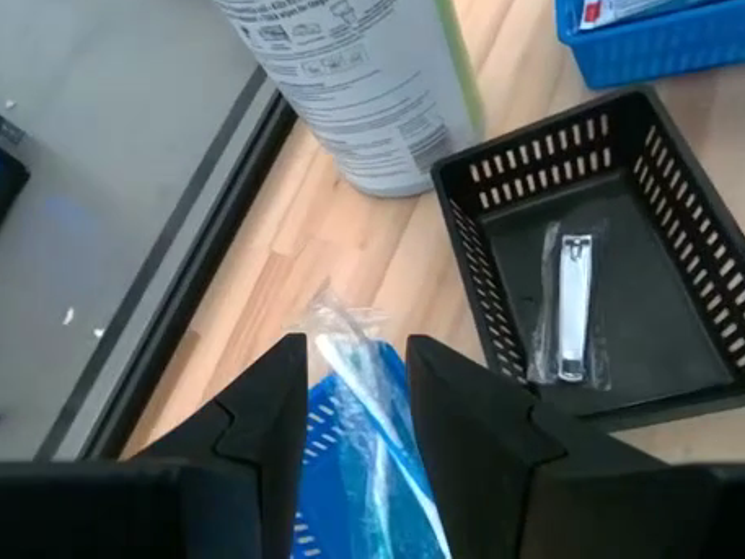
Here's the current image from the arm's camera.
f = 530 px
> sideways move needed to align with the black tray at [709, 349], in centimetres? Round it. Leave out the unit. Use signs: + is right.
18
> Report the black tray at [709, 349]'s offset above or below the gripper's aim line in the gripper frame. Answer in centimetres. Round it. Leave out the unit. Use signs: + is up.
-6
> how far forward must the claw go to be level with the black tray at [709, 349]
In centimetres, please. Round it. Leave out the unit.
12
